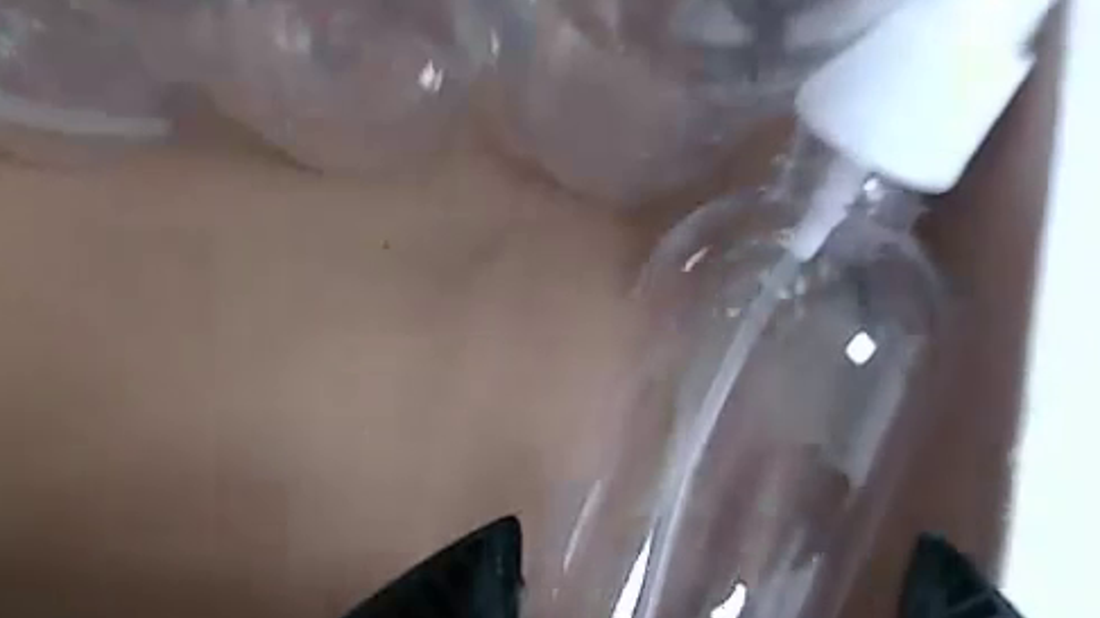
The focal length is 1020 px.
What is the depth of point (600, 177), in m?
0.18
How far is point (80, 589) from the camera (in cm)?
17.9
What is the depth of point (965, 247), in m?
0.18
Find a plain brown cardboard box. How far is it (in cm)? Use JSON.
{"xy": [182, 392], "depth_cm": 17.7}
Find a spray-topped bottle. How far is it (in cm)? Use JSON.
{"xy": [684, 601], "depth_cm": 17.8}
